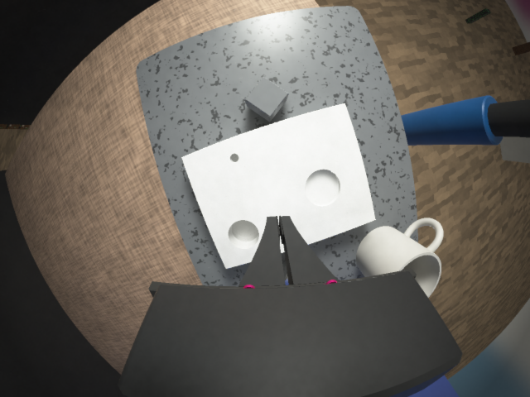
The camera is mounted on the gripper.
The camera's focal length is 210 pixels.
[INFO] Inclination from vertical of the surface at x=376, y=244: 0 deg
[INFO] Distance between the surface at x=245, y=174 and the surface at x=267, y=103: 76 mm
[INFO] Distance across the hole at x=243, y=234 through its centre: 34 mm
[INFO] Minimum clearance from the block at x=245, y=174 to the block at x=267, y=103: 6 mm
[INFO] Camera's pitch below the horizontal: 79 deg
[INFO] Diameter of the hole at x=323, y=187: 40 mm
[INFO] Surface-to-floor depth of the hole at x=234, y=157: 9 mm
